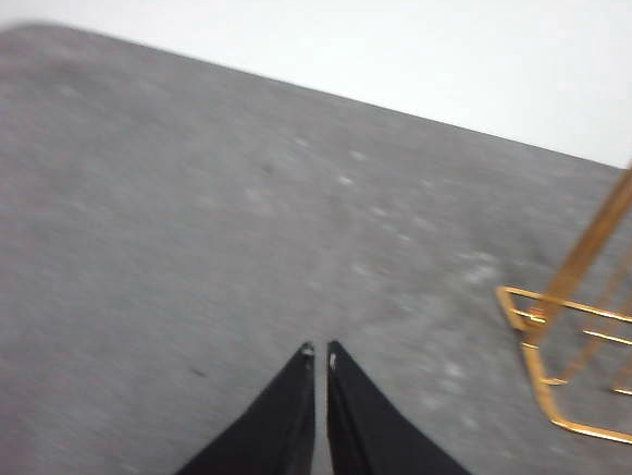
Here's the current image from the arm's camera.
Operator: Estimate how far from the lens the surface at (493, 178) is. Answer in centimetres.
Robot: About 60.2 cm from the camera.
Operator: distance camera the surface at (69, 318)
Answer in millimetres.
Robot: About 262 mm.
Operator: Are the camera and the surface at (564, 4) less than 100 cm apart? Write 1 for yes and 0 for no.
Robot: 1
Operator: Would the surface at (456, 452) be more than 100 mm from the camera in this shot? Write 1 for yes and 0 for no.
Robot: 1
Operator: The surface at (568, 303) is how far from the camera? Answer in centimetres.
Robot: 40.4 cm or so.
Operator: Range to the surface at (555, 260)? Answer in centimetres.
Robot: 46.1 cm or so.
